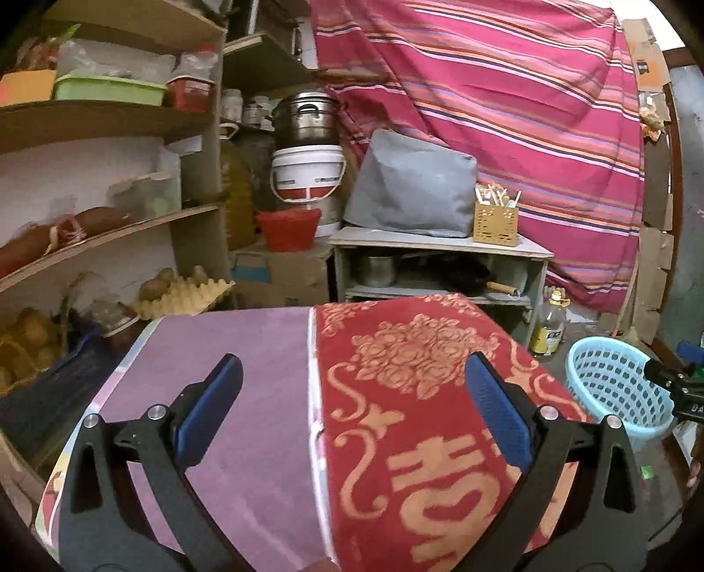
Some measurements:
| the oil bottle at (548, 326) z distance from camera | 97.3 cm |
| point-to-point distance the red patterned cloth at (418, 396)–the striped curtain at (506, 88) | 127.8 cm |
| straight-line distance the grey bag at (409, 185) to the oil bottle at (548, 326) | 86.9 cm |
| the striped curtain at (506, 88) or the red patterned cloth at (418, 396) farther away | The striped curtain |
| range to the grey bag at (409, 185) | 86.4 cm |
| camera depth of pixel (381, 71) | 94.6 cm |
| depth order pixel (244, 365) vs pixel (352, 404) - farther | Pixel (244, 365) |
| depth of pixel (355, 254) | 100.1 cm |
